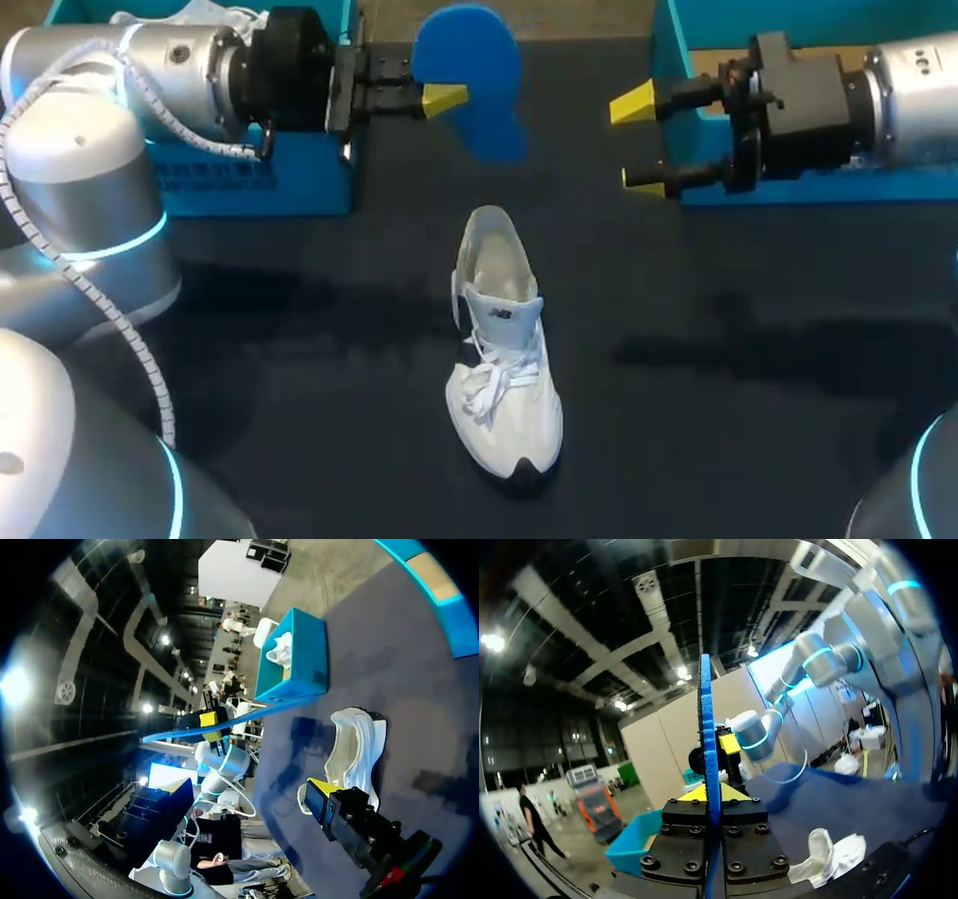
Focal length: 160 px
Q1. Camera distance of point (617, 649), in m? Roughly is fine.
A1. 4.0

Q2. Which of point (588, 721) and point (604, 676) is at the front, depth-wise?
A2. point (604, 676)

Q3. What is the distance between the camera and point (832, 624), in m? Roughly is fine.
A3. 0.4

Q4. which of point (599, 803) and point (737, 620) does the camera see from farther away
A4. point (737, 620)

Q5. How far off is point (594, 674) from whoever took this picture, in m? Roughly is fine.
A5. 4.3

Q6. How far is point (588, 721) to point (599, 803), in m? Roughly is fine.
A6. 6.2

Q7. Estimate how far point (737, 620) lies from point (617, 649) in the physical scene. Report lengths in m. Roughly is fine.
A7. 4.3

